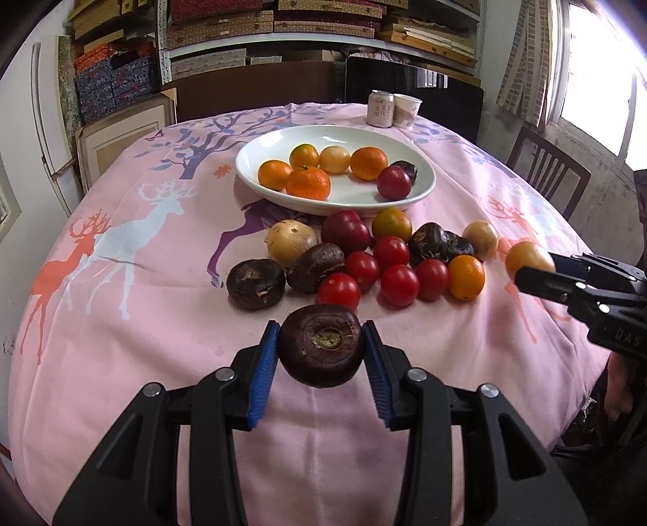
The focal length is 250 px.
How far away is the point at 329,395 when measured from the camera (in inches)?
5.29

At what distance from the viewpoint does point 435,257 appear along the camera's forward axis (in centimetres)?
19.0

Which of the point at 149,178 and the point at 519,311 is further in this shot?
the point at 149,178

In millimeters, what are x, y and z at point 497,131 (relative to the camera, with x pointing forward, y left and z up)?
(1163, -1193, 907)

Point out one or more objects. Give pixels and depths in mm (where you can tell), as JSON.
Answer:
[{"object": "white bowl", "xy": [421, 194]}, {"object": "dark purple passion fruit", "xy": [322, 349], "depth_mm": 104}, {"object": "pink deer-print tablecloth", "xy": [121, 324], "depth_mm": 144}]

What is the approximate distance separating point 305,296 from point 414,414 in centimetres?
13.2

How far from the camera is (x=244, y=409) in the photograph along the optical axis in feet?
0.215

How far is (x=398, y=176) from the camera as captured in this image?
0.249 meters

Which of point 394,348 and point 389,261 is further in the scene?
point 389,261

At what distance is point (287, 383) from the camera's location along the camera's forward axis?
13.9 cm

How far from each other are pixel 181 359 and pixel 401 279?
0.162 m

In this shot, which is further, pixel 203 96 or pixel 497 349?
pixel 203 96

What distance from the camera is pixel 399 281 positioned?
16.9cm

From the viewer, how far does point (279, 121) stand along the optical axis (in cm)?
51.1

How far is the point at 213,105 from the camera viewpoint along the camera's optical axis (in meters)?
0.968

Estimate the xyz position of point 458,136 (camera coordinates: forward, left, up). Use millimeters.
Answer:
(508, -360, 339)

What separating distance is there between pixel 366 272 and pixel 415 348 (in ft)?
0.212

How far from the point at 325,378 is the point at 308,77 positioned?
135.3cm
